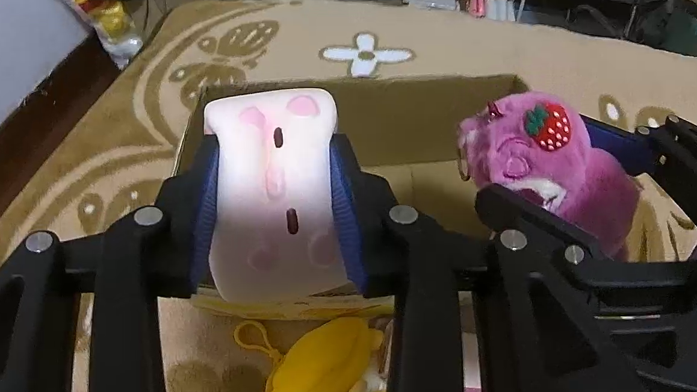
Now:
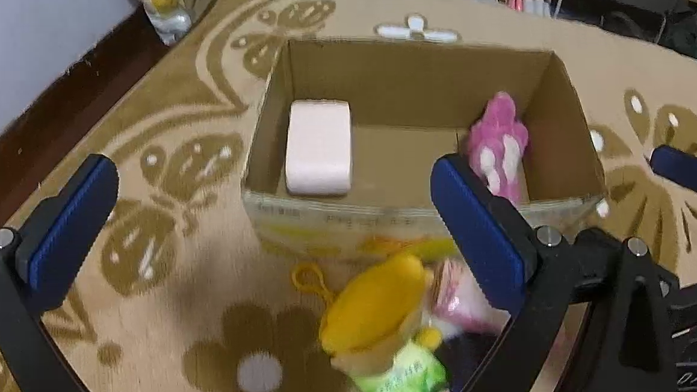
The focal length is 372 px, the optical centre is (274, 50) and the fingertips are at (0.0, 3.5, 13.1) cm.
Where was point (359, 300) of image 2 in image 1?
[302, 366]
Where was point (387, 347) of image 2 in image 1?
out of view
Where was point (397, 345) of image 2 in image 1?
out of view
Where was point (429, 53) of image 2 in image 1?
[370, 90]
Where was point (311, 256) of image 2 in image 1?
[252, 318]
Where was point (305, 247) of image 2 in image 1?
[244, 313]
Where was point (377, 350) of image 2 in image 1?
out of view
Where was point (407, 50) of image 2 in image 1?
[342, 89]
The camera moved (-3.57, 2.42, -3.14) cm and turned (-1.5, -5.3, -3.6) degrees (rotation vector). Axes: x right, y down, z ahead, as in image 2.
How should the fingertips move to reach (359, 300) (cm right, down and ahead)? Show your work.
Match in image 1: (302, 366)
Lens distortion: too large to triangulate
Depth by eye ~ 17.8 cm
Right of the camera ~ 5.0 cm
Down from the camera ~ 14.7 cm
From the fingertips = (right, down, depth) - fingertips = (5.0, 14.7, 17.8) - (0.0, 3.5, 13.1) = (5.0, 11.2, 4.7) cm
Between the fingers? no
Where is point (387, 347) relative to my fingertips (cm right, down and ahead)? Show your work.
Match in image 1: out of view, so can't triangulate
Depth by eye ~ 15.1 cm
Right of the camera ~ 6.3 cm
Down from the camera ~ 16.7 cm
From the fingertips = (right, down, depth) - fingertips = (6.3, 16.7, 15.1) - (0.0, 3.5, 13.1) = (6.3, 13.2, 2.0) cm
Between the fingers? no
